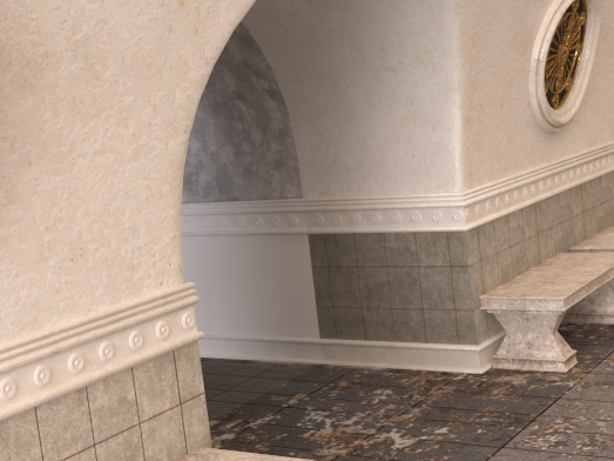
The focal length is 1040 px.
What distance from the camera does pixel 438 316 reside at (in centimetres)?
709

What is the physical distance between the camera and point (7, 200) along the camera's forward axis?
3818 mm

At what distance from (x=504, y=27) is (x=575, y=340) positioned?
2320mm

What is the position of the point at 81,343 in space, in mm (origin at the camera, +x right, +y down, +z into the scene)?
(-867, 436, 4138)

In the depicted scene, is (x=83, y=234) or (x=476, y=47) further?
(x=476, y=47)

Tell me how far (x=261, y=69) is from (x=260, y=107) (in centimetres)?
32

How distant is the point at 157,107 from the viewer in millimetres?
4346

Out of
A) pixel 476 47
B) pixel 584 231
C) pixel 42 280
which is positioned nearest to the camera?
pixel 42 280

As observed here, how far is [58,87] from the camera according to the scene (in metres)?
3.88

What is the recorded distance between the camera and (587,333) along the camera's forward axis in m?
7.61

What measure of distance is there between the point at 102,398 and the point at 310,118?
3.54 meters

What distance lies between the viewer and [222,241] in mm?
8083

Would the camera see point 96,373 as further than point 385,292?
No

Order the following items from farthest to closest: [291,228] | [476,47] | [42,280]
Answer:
[291,228], [476,47], [42,280]

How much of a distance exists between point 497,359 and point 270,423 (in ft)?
5.32

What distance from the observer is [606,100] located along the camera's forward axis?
907cm

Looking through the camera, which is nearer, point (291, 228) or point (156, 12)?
point (156, 12)

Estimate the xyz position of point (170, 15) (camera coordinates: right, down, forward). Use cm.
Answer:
(-55, -86, 422)

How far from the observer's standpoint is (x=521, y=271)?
7.57m

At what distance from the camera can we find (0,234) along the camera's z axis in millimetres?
3817

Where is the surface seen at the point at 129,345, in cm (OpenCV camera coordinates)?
(-72, 47, 437)

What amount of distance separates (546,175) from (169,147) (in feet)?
13.9

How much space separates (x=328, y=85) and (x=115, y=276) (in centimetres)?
321
